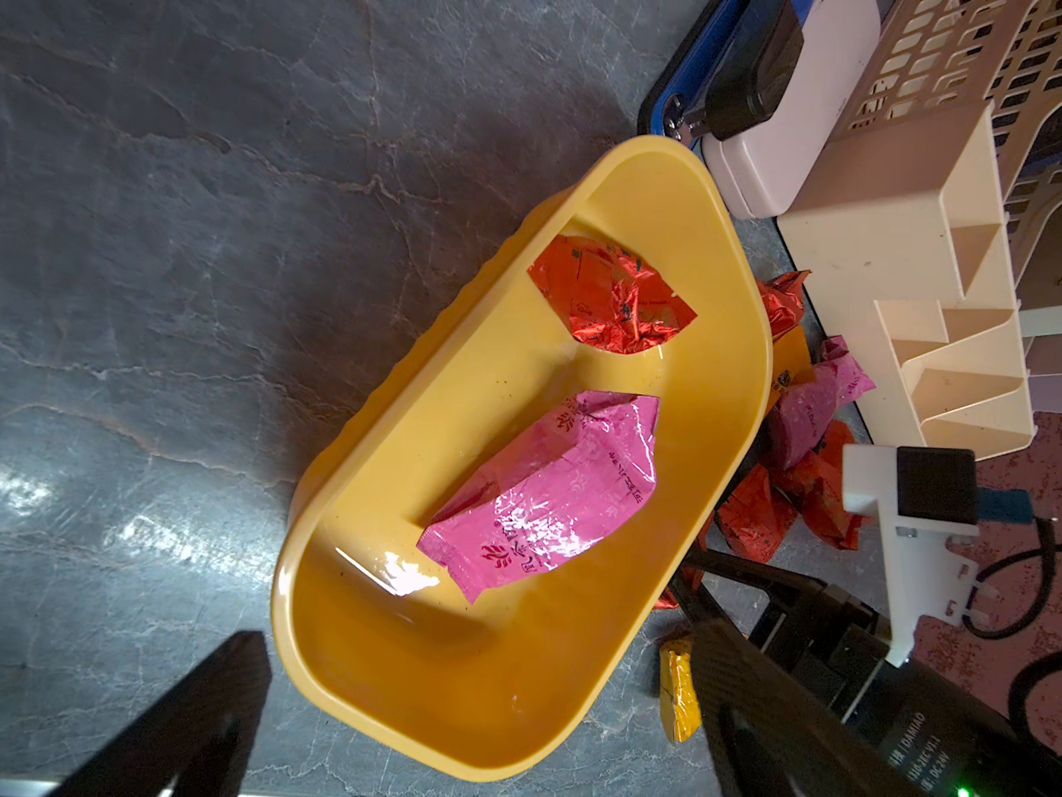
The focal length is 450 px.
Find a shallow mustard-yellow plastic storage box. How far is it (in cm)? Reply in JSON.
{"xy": [474, 685], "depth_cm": 21.8}
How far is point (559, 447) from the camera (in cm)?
21.2
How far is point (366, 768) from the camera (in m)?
0.229
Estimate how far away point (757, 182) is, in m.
0.272
